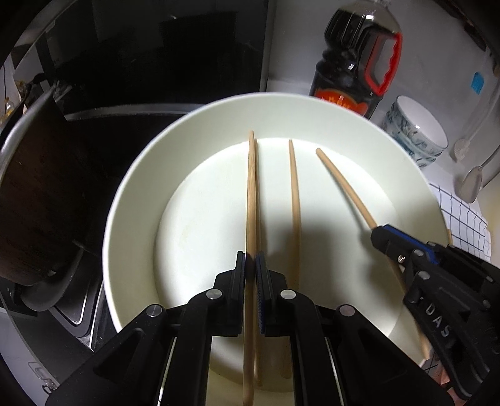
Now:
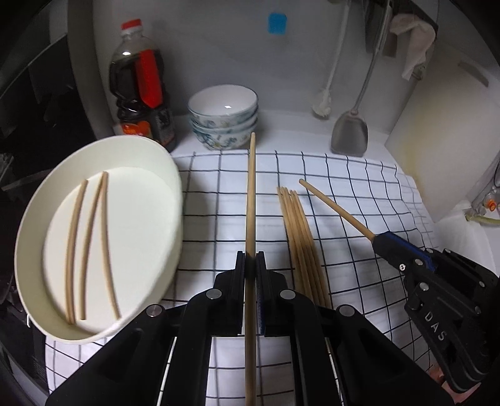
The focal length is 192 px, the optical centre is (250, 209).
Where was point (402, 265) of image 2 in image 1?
on the gripper
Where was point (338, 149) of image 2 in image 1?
[464, 196]
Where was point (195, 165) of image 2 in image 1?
hidden
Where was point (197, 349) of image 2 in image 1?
on the gripper
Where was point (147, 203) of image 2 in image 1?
[372, 212]
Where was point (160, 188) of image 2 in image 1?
[379, 195]
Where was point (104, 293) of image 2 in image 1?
hidden
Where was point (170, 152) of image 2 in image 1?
hidden
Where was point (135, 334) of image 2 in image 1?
on the gripper
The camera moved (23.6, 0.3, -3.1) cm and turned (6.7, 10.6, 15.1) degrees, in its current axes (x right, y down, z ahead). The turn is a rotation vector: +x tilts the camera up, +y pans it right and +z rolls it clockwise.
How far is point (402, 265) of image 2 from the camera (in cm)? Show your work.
Match in image 1: it moves with the camera, so can't triangulate
Depth by eye: about 10.0 cm
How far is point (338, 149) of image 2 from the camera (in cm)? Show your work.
Match in image 1: (464, 196)
Lens distortion: too large to triangulate
Depth by eye: about 34.2 cm
